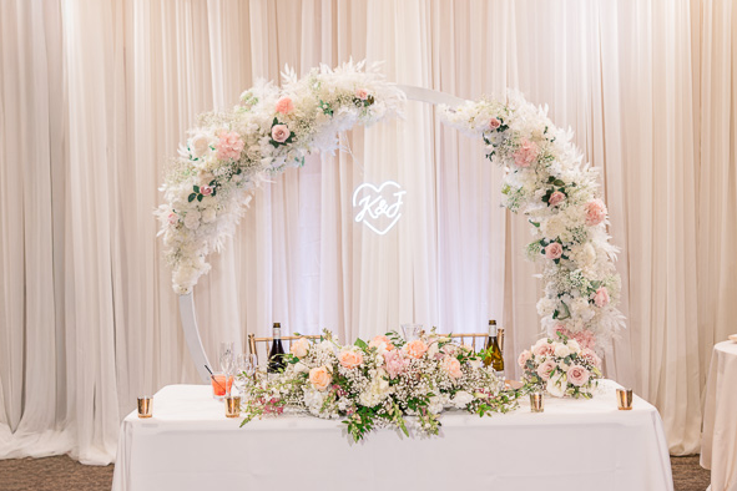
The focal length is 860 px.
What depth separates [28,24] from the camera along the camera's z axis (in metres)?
5.66

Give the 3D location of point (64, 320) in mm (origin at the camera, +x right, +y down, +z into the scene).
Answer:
(-2011, 500, 5696)

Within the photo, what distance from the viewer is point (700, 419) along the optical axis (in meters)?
5.18

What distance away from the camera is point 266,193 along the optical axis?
17.5 ft

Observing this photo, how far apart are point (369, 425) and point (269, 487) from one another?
16.1 inches

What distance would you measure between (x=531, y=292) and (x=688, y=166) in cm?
120

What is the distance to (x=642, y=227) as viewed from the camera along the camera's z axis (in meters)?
5.17

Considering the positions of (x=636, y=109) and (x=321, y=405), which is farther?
(x=636, y=109)

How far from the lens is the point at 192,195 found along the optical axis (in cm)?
339

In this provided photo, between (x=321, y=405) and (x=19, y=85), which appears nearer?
(x=321, y=405)

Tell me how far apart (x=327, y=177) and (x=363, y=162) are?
24 cm

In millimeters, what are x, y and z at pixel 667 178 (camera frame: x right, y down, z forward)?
(1791, -398, 5140)

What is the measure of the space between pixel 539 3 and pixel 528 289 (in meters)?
1.73

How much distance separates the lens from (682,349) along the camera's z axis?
5.15m

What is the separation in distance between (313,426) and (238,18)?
3.29 metres

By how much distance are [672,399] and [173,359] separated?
3.07m

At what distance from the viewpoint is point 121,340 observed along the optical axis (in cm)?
539

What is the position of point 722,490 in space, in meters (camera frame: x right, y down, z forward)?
(1.65, 1.14, 3.95)

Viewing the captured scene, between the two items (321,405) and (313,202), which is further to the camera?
(313,202)

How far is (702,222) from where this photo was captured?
525cm

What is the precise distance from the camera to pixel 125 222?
213 inches
